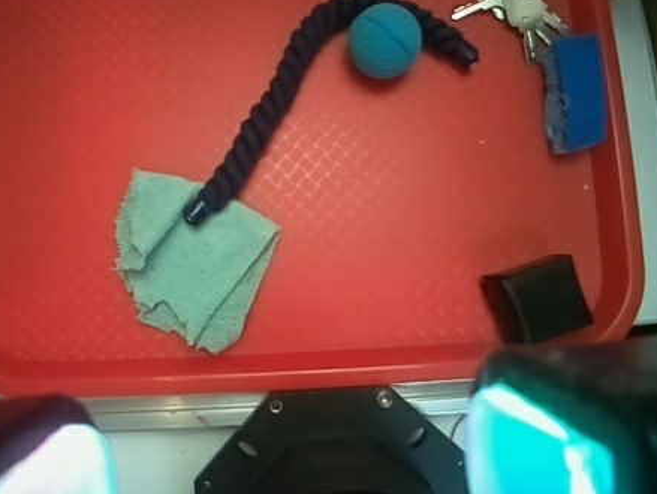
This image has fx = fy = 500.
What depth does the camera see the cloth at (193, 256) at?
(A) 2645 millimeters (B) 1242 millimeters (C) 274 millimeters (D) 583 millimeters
C

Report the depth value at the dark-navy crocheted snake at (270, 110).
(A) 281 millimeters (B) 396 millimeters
A

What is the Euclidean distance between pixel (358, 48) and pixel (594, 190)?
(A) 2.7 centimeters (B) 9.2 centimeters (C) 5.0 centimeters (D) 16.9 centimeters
D

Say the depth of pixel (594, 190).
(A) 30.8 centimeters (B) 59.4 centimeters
A

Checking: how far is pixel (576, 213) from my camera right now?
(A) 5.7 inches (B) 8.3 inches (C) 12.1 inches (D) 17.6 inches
C

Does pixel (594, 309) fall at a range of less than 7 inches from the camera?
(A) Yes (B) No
B

